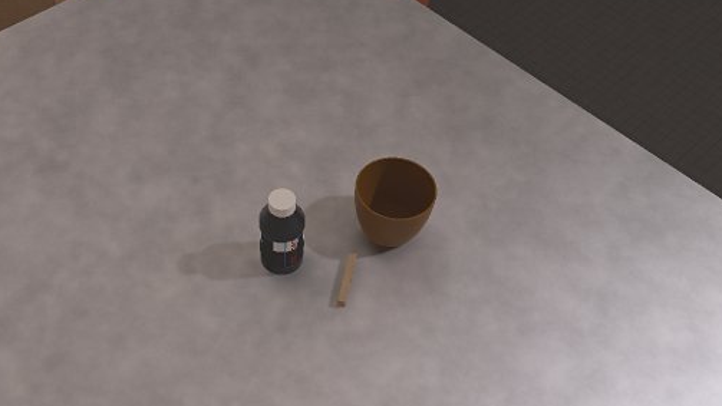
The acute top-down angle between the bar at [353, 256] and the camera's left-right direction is 79 deg.
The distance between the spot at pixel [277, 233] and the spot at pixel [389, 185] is 19.0 centimeters.
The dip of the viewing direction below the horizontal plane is 51 deg.
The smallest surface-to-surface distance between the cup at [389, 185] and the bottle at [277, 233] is 6.9 centimeters.
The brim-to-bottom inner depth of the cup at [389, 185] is 6.9 centimeters.
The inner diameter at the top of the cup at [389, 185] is 9.2 centimeters.
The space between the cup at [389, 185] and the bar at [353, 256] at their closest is 2.9 centimeters.
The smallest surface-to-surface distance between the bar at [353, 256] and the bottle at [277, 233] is 5.3 centimeters.
